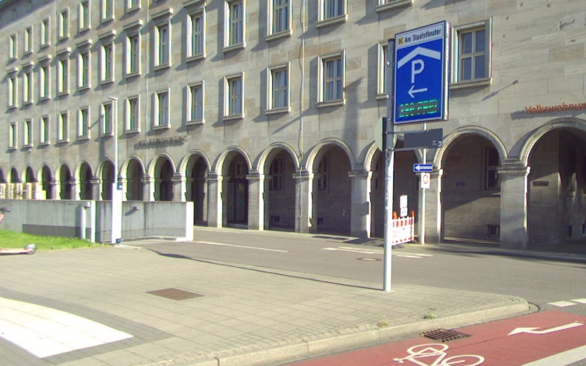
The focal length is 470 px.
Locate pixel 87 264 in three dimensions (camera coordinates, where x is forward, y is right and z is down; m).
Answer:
(11.00, -4.46, 1.75)

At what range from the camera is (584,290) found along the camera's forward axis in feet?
27.6

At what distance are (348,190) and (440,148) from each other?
8.15m

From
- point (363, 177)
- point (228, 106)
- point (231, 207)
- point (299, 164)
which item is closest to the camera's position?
point (363, 177)

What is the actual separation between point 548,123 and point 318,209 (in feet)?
47.4

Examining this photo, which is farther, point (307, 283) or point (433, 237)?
point (433, 237)

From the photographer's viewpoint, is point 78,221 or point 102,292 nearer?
point 102,292

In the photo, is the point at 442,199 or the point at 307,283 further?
the point at 442,199

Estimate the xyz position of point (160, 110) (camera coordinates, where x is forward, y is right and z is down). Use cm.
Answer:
(3353, -872, -467)

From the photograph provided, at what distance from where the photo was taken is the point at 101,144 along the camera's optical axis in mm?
38307

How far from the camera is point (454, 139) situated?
19.1 m

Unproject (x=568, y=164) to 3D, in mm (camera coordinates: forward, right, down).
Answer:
(19987, 12284, -831)

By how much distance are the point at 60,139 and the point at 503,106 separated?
37097mm

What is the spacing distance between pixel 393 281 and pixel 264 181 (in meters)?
18.1

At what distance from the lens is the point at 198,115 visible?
101ft

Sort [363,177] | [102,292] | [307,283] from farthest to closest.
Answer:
[363,177], [307,283], [102,292]

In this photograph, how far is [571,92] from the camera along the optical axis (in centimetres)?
1584

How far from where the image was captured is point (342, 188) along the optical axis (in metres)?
26.8

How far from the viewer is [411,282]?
936cm

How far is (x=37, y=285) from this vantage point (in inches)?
340

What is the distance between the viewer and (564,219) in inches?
774

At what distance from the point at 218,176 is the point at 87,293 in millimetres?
21354

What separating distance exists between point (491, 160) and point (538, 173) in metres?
6.53
